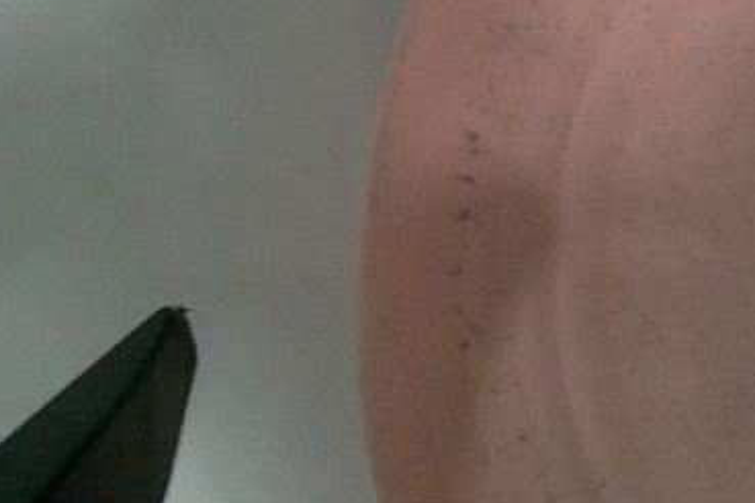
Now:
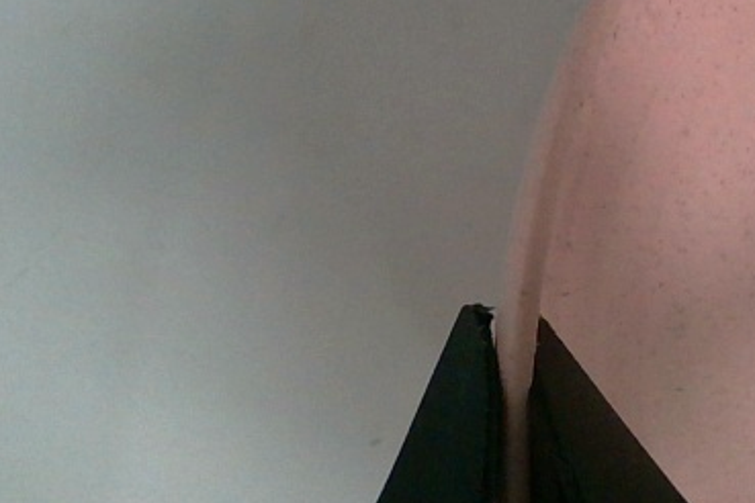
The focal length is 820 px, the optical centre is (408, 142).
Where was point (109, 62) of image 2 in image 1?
out of view
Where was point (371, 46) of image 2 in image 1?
[291, 19]
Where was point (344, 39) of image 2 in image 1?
[244, 18]
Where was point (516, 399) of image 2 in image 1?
on the gripper
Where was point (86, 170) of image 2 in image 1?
out of view
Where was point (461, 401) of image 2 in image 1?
on the gripper
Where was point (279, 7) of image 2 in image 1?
out of view
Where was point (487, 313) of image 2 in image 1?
on the gripper
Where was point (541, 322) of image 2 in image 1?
on the gripper
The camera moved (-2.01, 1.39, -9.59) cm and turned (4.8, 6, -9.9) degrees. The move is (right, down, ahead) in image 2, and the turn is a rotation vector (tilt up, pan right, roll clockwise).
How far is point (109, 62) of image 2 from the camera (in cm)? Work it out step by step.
In image 1: out of view, so can't triangulate
Estimated depth ~ 21.6 cm
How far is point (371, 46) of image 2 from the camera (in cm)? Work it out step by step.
In image 1: (291, 19)
Lens distortion: small
With the camera's turn undone = (291, 19) rotated by (-4.8, -6, 9.9) degrees = (221, 61)
Parallax in x = 221 - 371 = -150 px
Pixels from centre = 221 - 408 = -187 px
Depth = (focal length * move right - pixels from centre * move ahead) / parallax = (820 * (-2.01) - (-187) * (-9.59)) / (-150) = (-1648.2 - 1793.33) / (-150) = -3441.53 / (-150) = 22.9 cm
